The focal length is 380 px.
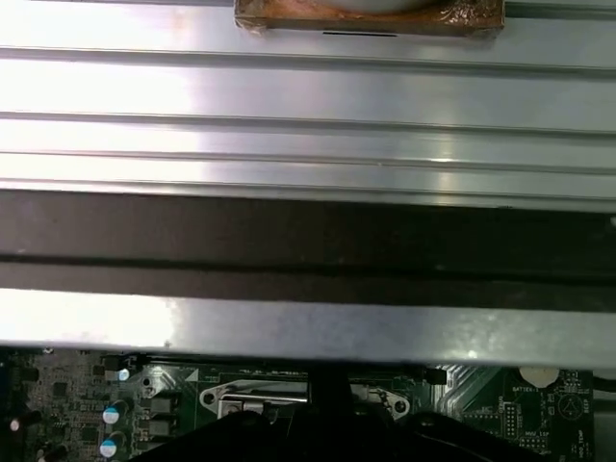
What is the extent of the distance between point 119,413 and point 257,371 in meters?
0.068

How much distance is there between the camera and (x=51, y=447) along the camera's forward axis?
0.184 metres

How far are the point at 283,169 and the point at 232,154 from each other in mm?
32

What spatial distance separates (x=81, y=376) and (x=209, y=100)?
165 mm

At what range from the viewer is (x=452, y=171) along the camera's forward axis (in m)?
0.231

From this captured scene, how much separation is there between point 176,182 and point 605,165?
0.261 m

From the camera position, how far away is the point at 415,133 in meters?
0.231

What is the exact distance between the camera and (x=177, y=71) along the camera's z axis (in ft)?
0.750

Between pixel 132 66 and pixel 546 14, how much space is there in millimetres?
255

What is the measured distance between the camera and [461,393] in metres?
0.187

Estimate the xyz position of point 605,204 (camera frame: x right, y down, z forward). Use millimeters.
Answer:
(183, -19, 230)

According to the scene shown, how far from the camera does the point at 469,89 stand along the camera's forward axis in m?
0.230

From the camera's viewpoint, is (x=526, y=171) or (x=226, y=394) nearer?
(x=226, y=394)

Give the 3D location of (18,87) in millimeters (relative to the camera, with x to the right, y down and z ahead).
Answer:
(-173, -89, 228)

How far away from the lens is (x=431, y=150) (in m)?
0.231

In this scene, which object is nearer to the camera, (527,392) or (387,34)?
(527,392)

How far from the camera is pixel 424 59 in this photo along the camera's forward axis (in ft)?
0.754

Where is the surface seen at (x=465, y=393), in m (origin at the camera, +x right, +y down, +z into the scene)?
(0.079, 0.078, 0.187)

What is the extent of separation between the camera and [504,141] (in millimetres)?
232

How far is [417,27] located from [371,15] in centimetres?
2.9

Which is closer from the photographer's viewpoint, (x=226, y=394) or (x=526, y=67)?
(x=226, y=394)
